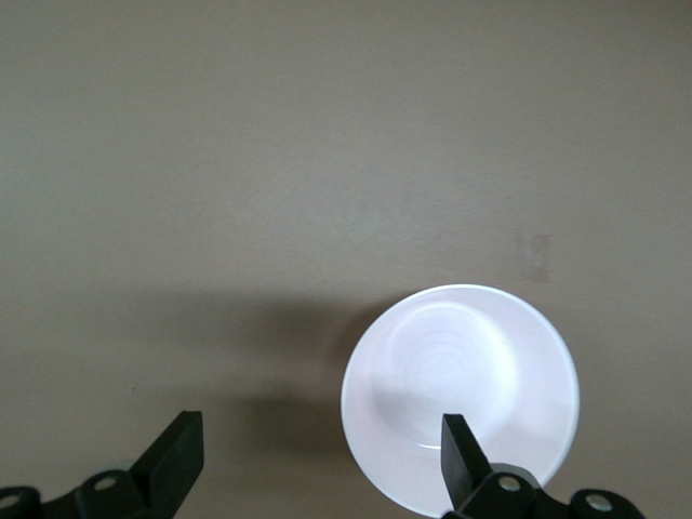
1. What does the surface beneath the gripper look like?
Plain, greyish-beige and smooth
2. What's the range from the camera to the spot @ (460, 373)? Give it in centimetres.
25.0
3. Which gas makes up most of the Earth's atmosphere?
Nitrogen makes up most of the Earth's atmosphere.
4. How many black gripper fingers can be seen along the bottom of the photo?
There are two black gripper fingers.
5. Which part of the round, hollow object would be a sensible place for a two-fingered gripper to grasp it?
Its rim
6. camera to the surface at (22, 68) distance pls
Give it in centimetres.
24.2
